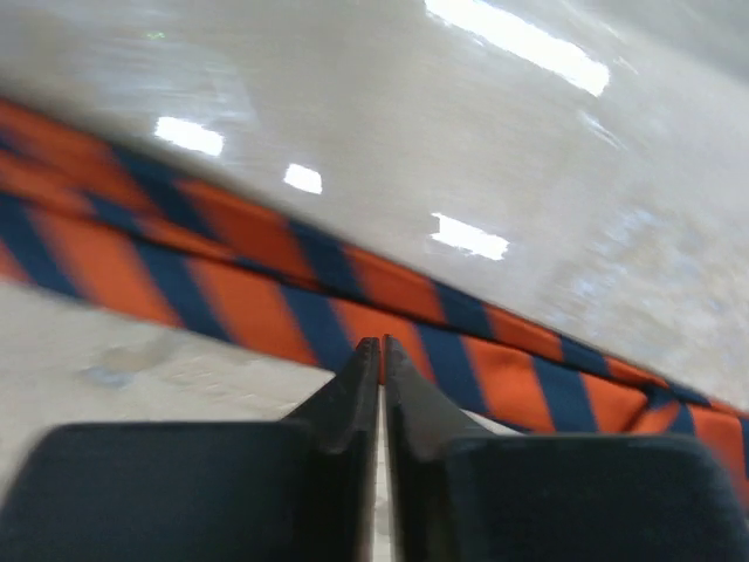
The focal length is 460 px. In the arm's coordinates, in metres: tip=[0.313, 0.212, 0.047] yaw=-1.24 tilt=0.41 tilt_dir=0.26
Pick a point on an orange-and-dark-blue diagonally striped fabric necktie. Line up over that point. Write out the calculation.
Orange-and-dark-blue diagonally striped fabric necktie: at (112, 228)
Going straight down, the gripper lands at: (377, 290)
Gap right in the image ≈ -0.098 m
Gap up in the image ≈ 0.026 m
Image right, in the arm's axes = (cos(yaw), sin(yaw)) = (cos(-1.24), sin(-1.24)) = (0.325, -0.946)
Image up, in the arm's axes = (-sin(yaw), cos(yaw)) = (0.946, 0.325)
Move = gap right * image right + gap up * image up = -0.098 * (0.325, -0.946) + 0.026 * (0.946, 0.325) = (-0.007, 0.101) m
Target = tip + move = (0.313, 0.212) + (-0.007, 0.101) = (0.306, 0.313) m
Length of the move = sqrt((-0.007)^2 + 0.101^2) = 0.101 m
Lined up already (within 0.02 m)? 0.101 >= 0.02, so no
